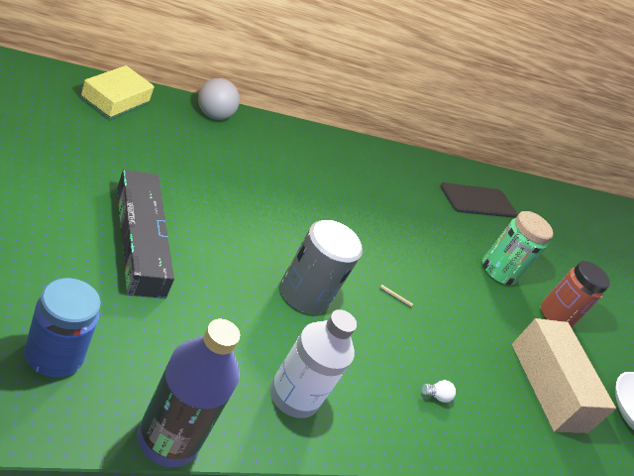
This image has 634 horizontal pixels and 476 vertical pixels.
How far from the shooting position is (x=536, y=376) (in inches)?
41.96

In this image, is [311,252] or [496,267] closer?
[311,252]

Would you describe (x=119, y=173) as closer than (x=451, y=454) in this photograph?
No

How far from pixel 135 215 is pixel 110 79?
29.5 centimetres

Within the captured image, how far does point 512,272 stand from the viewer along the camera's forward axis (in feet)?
3.943

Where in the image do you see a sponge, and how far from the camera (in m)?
(116, 92), 1.110 m

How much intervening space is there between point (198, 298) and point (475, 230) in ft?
1.894

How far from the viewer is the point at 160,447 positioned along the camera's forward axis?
28.86 inches

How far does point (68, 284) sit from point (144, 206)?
0.230m

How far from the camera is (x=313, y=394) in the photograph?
83.3 cm

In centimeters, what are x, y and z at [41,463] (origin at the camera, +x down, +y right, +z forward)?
(21.1, -25.9, 70.2)

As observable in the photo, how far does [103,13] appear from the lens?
114.1cm

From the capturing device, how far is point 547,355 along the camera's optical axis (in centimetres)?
105.2

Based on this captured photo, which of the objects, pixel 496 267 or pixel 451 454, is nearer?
pixel 451 454

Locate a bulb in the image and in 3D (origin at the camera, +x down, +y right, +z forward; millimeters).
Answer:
[440,391], at (196, 158, 958)

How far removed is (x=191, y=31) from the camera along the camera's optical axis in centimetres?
119.1

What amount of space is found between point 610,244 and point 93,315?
1100mm

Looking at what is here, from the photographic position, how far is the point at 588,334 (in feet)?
4.019

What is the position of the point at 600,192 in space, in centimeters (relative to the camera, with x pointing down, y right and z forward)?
(-9.9, 62.1, 163.6)
